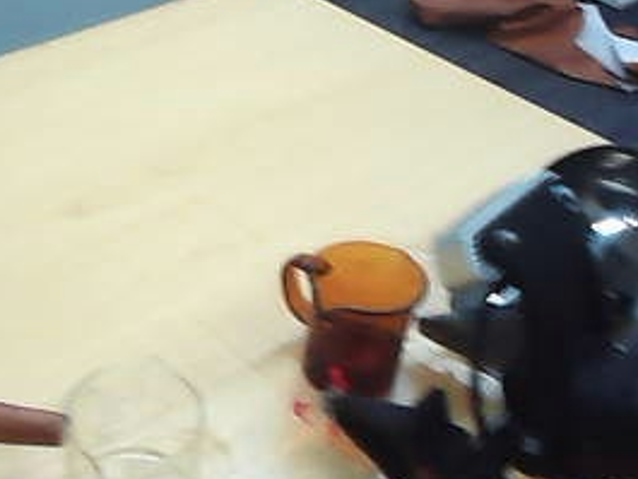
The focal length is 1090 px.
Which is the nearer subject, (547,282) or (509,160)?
(547,282)

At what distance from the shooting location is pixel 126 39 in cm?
83.9

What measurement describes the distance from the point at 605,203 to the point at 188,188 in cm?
24.8

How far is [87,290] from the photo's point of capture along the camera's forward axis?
0.597 meters

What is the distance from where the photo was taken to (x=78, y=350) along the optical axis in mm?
557

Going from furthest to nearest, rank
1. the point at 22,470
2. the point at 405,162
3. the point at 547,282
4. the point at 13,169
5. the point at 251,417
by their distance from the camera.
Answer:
1. the point at 405,162
2. the point at 13,169
3. the point at 251,417
4. the point at 22,470
5. the point at 547,282

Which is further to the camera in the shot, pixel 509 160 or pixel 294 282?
pixel 509 160

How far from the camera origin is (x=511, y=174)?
0.743 meters

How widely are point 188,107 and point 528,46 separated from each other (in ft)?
6.736

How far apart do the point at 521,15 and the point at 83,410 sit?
238.8 centimetres

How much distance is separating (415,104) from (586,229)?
35.3cm

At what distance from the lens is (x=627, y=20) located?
2923 mm

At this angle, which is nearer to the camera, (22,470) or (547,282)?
(547,282)

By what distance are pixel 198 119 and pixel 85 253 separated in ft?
0.560

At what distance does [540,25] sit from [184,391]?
234.7 cm

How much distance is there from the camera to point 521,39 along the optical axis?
107.13 inches

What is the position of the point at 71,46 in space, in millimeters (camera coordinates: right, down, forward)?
(-189, -147, 819)

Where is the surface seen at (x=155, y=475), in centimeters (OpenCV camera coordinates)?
(-7.5, 10.9, 49.8)

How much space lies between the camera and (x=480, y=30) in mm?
2791

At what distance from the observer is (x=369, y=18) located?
2805 mm

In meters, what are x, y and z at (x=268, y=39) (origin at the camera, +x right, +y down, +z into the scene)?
(-0.040, -0.158, 0.864)

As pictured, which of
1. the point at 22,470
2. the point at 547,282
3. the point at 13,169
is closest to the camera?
the point at 547,282

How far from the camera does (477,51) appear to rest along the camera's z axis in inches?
106.58
